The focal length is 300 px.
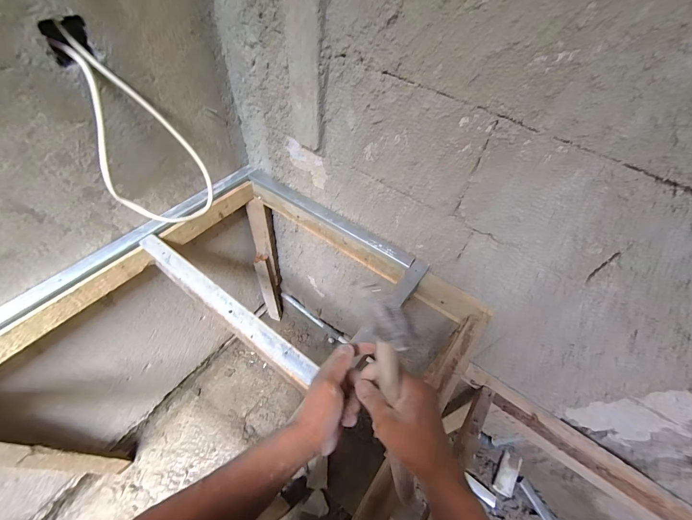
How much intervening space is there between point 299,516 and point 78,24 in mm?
1458

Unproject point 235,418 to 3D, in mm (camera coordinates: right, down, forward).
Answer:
(-467, 672, 1285)

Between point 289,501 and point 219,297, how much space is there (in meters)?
0.946

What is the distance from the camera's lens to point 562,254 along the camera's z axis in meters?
0.508

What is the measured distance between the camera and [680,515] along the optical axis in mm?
663

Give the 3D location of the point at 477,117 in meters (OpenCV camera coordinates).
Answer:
(0.197, -0.213, 0.455)

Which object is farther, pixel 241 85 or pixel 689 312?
pixel 241 85

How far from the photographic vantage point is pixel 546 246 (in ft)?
1.693

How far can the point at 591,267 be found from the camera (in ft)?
1.628

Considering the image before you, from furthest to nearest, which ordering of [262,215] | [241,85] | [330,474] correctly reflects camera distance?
[330,474] → [262,215] → [241,85]

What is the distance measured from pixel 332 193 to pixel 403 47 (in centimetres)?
36.6

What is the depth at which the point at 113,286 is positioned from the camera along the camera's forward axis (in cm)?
69.8

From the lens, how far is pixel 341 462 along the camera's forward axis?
3.769ft

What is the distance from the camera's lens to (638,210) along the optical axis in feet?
1.323

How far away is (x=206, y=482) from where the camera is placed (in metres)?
0.337

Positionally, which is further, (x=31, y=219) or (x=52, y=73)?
(x=31, y=219)

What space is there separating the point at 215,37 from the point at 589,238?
0.790 m

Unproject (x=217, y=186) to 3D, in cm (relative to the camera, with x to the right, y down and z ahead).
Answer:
(-34.6, -19.8, 81.5)

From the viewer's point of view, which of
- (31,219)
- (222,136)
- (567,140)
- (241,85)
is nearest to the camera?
(567,140)

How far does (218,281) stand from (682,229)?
44.09 inches

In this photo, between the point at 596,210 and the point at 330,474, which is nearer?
the point at 596,210

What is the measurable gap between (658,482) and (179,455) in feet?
5.020

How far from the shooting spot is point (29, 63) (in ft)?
1.452
